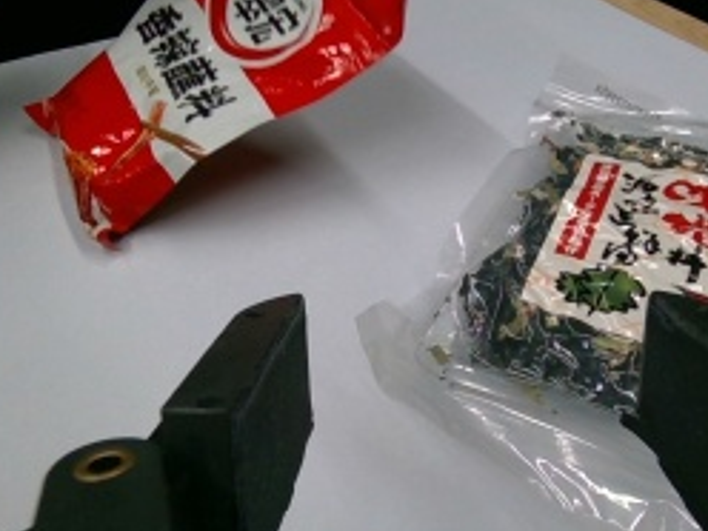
1. the point at (229, 466) further than 0.04 metres from cam
Answer yes or no.
Yes
2. the point at (124, 41) further than 0.3 metres from cam
Answer yes or no.
Yes
3. the point at (27, 318) further than 0.17 metres from cam
Answer yes or no.
Yes
4. the point at (532, 7) further than 0.63 metres from cam
Answer yes or no.
No
5. the point at (244, 149) further than 0.74 metres from cam
Answer yes or no.
No
6. the point at (378, 329) further than 0.13 metres from cam
Answer yes or no.
Yes
